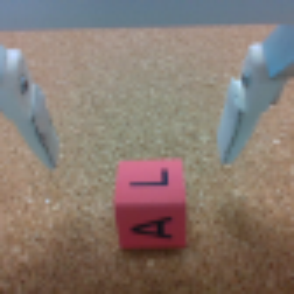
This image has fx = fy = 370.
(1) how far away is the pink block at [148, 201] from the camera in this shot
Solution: About 177 mm.
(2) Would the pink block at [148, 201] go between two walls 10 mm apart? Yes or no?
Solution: No.
